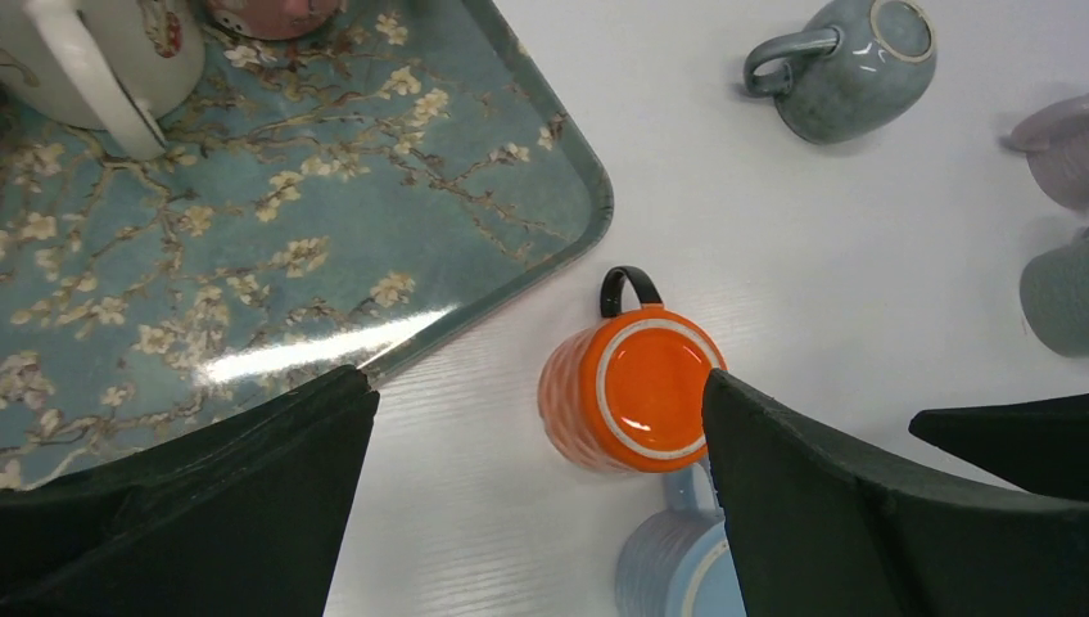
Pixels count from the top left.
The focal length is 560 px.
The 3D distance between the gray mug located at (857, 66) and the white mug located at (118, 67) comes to 429 mm.
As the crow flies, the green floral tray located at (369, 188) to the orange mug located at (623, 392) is 198 mm.
